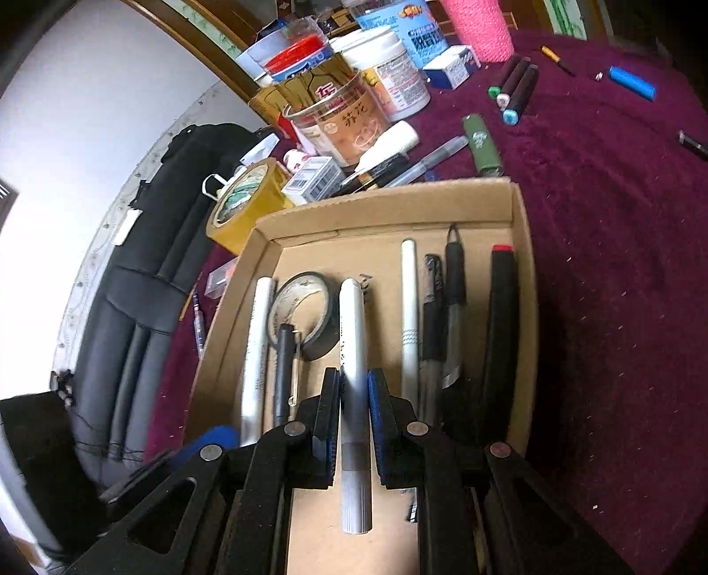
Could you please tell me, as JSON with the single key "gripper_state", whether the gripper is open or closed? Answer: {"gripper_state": "closed"}
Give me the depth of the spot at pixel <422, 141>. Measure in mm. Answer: 210
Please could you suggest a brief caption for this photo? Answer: Robot gripper above a cardboard box of pens
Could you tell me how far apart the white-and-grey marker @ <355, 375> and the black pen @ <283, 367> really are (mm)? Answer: 53
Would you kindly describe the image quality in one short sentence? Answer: The image is fairly well lit but somewhat soft and grainy.
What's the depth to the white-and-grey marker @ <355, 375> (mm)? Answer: 116
